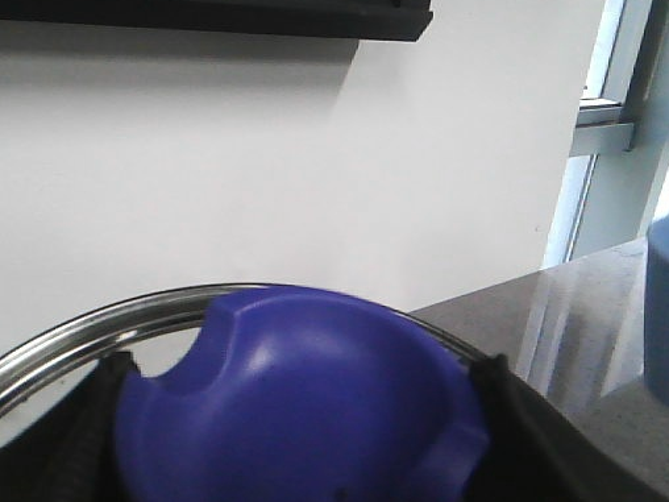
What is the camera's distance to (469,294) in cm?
80.3

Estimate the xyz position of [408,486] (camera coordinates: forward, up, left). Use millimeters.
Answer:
(105, -37, -12)

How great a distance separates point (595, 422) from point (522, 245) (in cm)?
28.6

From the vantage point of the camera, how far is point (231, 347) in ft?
0.392

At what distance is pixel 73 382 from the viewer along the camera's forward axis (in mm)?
90

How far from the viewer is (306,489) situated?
0.349 feet

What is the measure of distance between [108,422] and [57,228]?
369 mm

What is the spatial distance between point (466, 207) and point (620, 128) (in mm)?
1034

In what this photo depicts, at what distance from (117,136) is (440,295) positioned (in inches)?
17.53

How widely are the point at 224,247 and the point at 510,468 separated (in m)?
0.446

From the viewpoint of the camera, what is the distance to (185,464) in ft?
0.331

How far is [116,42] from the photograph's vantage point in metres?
0.413

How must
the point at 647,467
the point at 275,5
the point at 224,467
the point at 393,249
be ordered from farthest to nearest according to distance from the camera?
the point at 393,249 → the point at 647,467 → the point at 275,5 → the point at 224,467

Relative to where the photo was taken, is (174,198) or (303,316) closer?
(303,316)

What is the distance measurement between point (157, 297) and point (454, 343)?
3.54 inches

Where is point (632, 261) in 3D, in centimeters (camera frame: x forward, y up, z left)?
(96.4, -1.4, -42.9)

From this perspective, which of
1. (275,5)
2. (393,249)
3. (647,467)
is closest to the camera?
(275,5)

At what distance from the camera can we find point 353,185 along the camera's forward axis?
60.2cm

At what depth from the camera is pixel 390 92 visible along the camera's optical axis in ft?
1.930

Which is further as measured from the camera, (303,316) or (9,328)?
(9,328)

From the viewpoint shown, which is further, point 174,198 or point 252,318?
point 174,198

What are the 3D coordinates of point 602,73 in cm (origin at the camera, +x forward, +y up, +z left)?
(157.3, 42.6, -63.9)

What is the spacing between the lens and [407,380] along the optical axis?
4.72 inches
